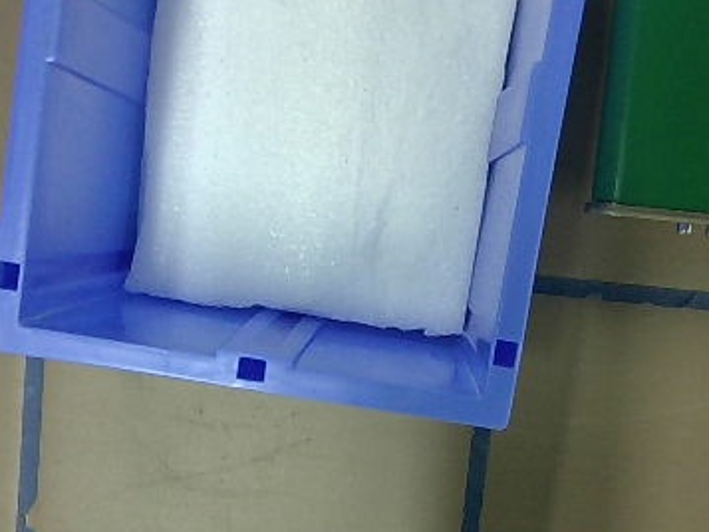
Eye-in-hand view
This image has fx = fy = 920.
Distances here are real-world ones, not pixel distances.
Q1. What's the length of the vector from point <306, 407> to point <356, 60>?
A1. 17.9 centimetres

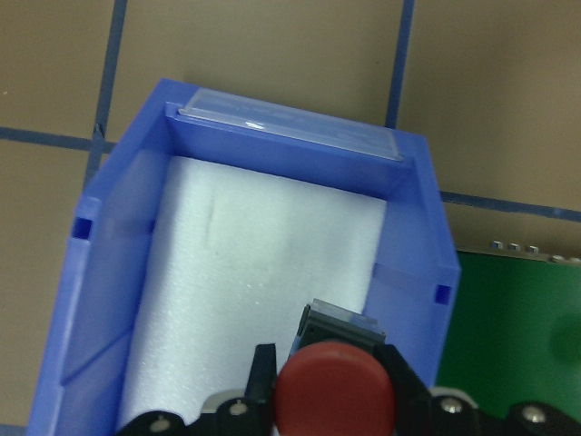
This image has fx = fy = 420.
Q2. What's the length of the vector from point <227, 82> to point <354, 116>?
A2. 11.1 centimetres

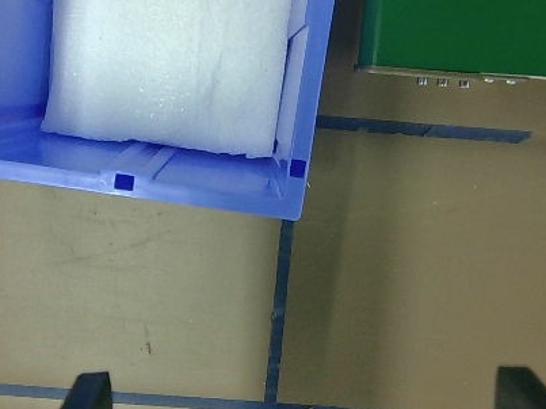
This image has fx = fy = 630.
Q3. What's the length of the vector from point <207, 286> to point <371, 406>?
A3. 16.8 centimetres

